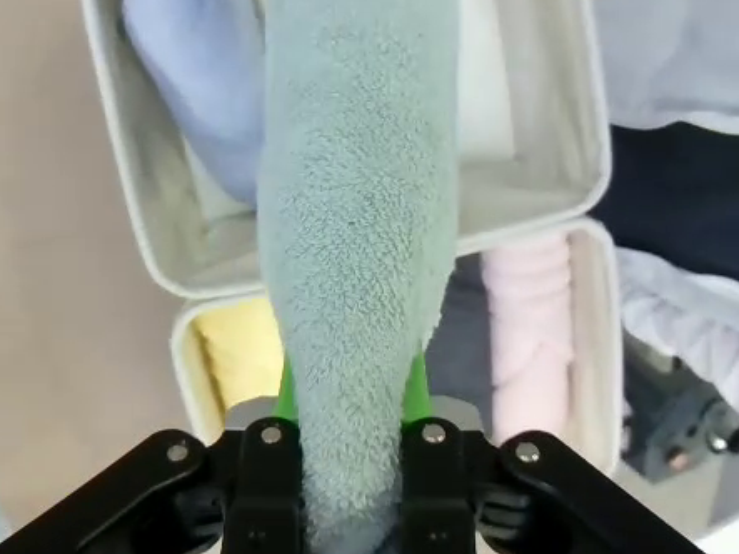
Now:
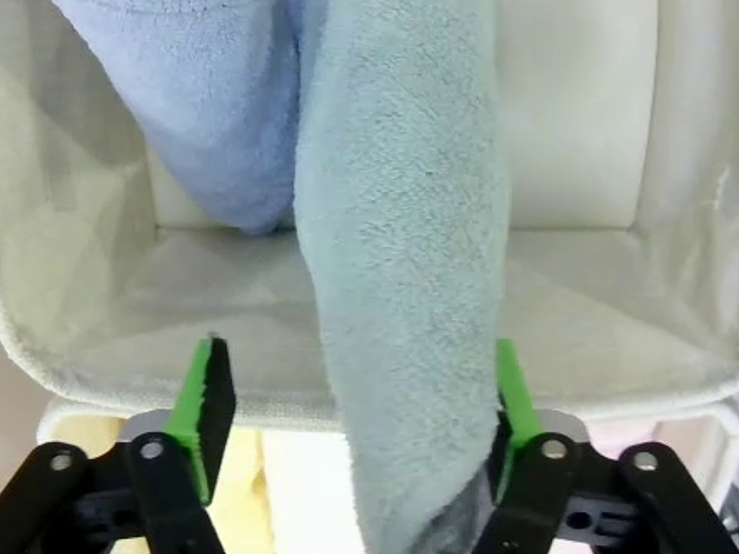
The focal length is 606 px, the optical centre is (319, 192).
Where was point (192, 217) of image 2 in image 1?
[229, 209]
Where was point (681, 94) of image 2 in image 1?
[523, 62]
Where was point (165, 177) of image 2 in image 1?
[205, 186]
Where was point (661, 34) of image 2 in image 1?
[504, 29]
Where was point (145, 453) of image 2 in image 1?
on the gripper
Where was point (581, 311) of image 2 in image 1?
[487, 195]
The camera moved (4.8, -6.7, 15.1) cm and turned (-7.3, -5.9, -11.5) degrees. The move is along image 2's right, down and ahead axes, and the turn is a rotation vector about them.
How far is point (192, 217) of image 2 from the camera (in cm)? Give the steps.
Match in image 1: (229, 209)
Lens distortion: small
With the camera's turn undone = (229, 209) rotated by (7.3, 5.9, 11.5) degrees = (298, 120)
Parallax in x = 298 − 192 = 106 px
Pixels from centre = 298 − 319 = -21 px
Depth = (focal length × move right − pixels from centre × move ahead) / parallax = (606 × 4.8 − (-21) × 15.1) / 106 = (2908.8 − (-317.1)) / 106 = 3225.9 / 106 = 30.4 cm
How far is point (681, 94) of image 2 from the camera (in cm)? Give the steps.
Match in image 1: (523, 62)
Lens distortion: too large to triangulate
Depth by eye ≈ 24.6 cm
